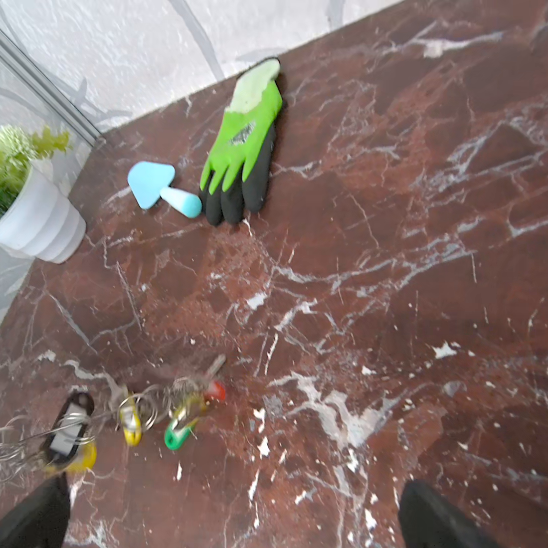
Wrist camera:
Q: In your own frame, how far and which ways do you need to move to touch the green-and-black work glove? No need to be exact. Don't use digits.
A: zero inches right, then one inch up, then thirteen inches forward
